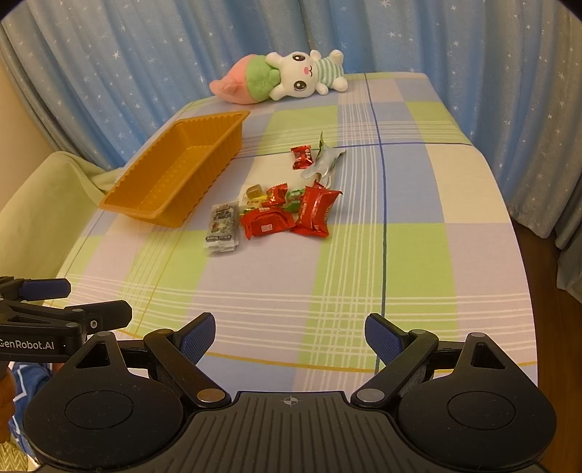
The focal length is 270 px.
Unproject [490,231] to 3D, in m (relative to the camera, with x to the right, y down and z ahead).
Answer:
(0.240, -0.024, 0.261)

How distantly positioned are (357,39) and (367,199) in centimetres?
65.1

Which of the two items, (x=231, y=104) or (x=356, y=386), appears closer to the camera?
(x=356, y=386)

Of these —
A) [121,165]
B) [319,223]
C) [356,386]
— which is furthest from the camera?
[121,165]

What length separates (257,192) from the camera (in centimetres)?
38.7

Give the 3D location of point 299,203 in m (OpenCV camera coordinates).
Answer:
(0.011, -0.058, 0.326)

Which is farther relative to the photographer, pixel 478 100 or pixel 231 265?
pixel 478 100

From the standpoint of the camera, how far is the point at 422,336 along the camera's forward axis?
0.279 feet

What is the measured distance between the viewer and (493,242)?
0.830ft

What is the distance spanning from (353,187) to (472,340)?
1.023 feet

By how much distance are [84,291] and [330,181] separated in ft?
1.505

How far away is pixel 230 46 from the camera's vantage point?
27.40 inches

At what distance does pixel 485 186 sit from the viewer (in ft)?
0.987

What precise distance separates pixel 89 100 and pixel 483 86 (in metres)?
1.624

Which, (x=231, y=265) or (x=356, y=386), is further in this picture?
(x=231, y=265)

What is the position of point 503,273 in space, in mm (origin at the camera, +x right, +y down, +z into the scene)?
(232, 24, 228)

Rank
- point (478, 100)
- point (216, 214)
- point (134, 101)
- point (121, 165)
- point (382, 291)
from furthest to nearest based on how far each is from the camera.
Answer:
point (121, 165), point (134, 101), point (478, 100), point (216, 214), point (382, 291)

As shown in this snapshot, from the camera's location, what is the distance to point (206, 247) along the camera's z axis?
338 millimetres

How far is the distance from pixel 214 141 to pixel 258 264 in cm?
34.0

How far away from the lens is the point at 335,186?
1.223ft

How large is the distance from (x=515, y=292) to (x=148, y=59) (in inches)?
47.07

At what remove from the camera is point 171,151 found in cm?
52.9

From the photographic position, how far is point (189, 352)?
0.097 metres
